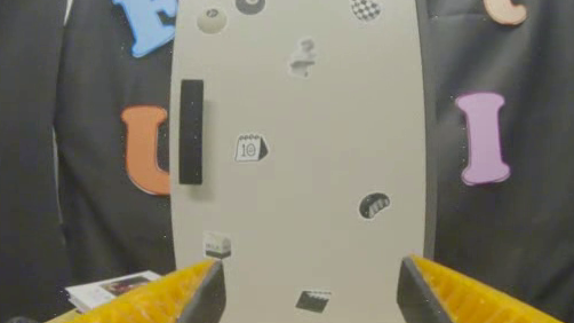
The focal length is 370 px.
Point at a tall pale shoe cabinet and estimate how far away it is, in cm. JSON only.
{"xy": [305, 157], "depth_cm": 48.7}
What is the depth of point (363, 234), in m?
0.48
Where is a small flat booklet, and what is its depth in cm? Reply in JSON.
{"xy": [111, 289], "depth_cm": 72.3}
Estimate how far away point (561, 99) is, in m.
1.00
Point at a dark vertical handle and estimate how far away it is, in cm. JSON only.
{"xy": [191, 132], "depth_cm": 45.1}
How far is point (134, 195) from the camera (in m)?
1.09
